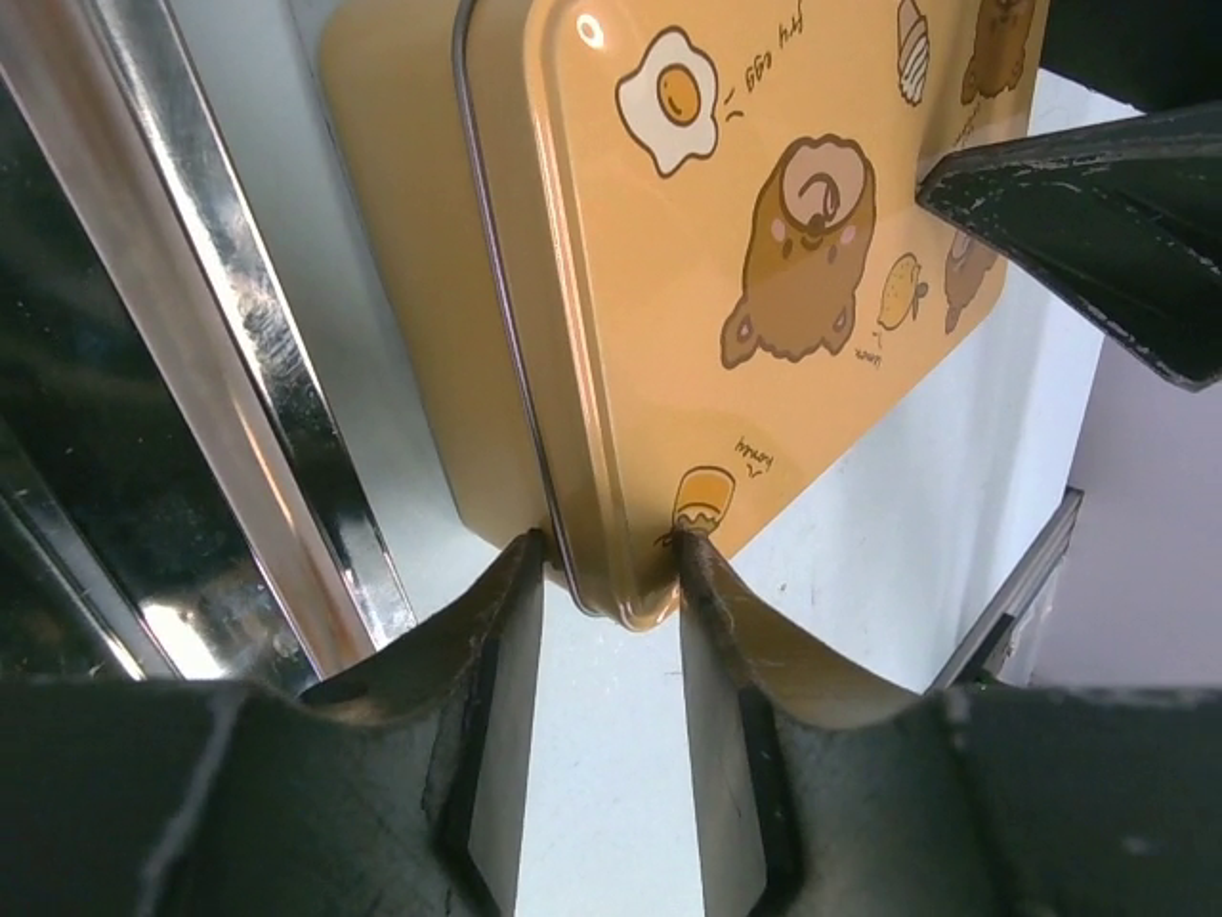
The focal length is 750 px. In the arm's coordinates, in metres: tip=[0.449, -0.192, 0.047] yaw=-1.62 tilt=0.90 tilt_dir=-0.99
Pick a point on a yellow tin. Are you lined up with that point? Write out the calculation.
Yellow tin: pixel (669, 276)
Spot straight below the gripper: (609, 547)
Gap right in the picture ≈ -0.002 m
Gap up in the picture ≈ 0.056 m
Picture right, in the arm's axes = (cos(yaw), sin(yaw)) = (cos(-1.62), sin(-1.62)) = (-0.049, -0.999)
Picture up, in the arm's axes = (-sin(yaw), cos(yaw)) = (0.999, -0.049)
Move = gap right · picture right + gap up · picture up = -0.002 · (-0.049, -0.999) + 0.056 · (0.999, -0.049) = (0.056, -0.001) m
Goal = tip + move = (0.449, -0.192) + (0.056, -0.001) = (0.505, -0.193) m
Distance to move = √(0.056² + (-0.001)²) = 0.056 m
Lined up (within 0.02 m)? 0.056 ≥ 0.02, so no
